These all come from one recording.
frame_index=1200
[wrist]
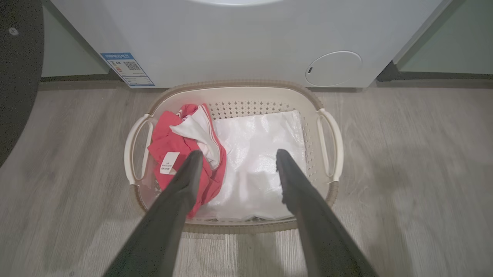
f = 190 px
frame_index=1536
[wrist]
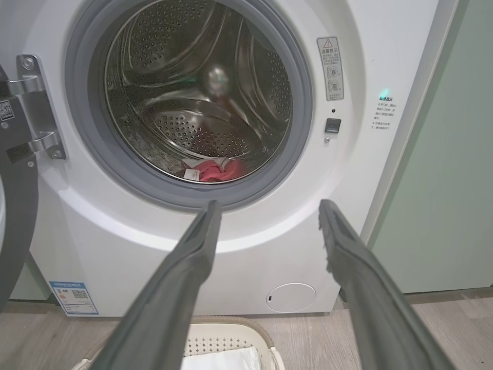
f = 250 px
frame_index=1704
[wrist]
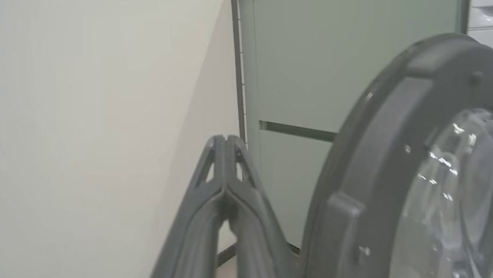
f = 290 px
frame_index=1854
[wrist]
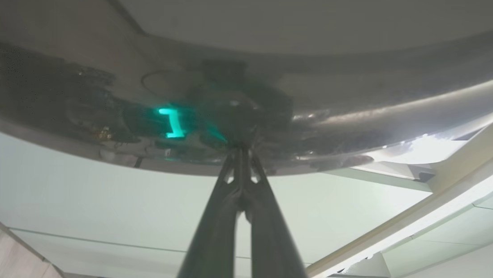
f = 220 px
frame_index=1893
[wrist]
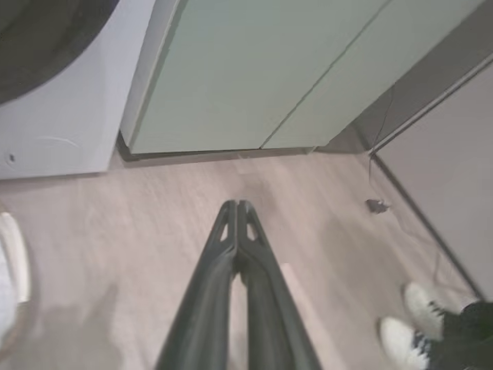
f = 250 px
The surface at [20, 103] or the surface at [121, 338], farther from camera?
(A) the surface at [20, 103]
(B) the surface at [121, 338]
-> B
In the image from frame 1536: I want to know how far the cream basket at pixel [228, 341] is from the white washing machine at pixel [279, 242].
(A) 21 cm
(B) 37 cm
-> A
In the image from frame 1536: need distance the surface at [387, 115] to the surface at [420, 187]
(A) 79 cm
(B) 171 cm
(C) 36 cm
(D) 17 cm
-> D
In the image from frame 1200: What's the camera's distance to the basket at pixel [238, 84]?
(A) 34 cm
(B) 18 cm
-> A
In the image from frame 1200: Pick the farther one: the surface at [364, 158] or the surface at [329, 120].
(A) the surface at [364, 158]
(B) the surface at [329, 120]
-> A
